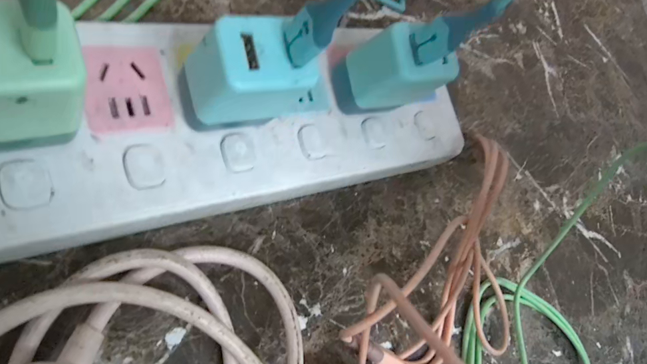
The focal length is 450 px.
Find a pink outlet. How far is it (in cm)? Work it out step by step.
Location: (126, 95)
Opposite edges: (122, 47), (131, 131)
Apparent size = √((131 - 122)² + (131 - 47)²) = 84 px
Real size ≈ 3.3 cm
Distance from the camera = focal length × real size / apparent size = 450 × 3.3 / 84 = 17.7 cm
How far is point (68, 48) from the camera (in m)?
0.123
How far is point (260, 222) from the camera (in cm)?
22.9
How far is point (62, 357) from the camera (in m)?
0.161
